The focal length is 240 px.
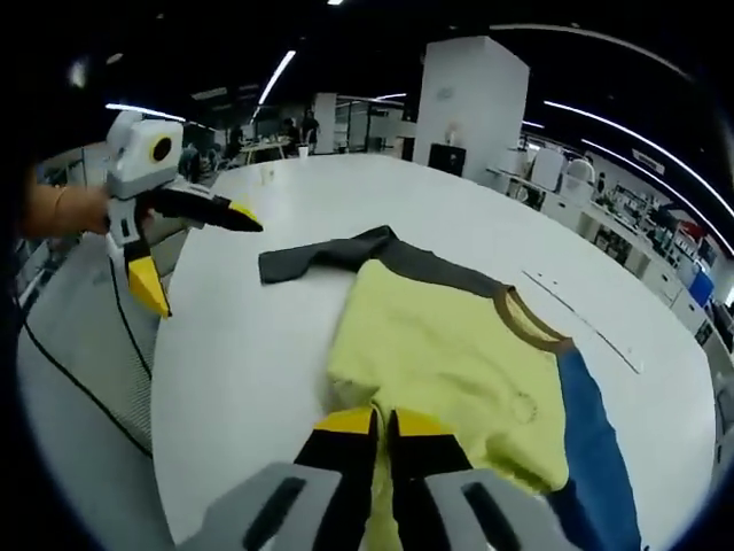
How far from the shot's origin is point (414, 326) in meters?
0.251

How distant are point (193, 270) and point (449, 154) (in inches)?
101.44

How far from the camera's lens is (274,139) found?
4130mm

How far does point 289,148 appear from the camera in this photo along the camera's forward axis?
4290 mm

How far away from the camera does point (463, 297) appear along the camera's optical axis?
0.992ft

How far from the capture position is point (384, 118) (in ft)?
16.442

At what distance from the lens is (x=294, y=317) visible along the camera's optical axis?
0.849ft

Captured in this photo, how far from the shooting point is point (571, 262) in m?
0.464

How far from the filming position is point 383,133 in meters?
5.251

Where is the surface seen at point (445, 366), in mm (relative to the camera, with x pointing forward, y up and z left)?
(211, -65, -61)

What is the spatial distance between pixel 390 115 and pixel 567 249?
6350 millimetres

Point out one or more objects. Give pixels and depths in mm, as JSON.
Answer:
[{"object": "strip", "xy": [579, 321], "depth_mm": 291}, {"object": "yellow cloth", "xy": [449, 356], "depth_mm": 223}, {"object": "grey sleeve", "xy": [310, 258], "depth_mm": 340}]

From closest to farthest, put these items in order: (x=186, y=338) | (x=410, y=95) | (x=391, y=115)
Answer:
1. (x=186, y=338)
2. (x=410, y=95)
3. (x=391, y=115)

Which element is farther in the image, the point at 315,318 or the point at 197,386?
the point at 315,318

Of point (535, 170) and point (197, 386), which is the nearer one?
point (197, 386)

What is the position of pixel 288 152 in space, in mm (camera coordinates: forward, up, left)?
(4311, 3139, 1969)

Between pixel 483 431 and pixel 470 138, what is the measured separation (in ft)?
8.886

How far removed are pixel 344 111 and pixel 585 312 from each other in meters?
6.787
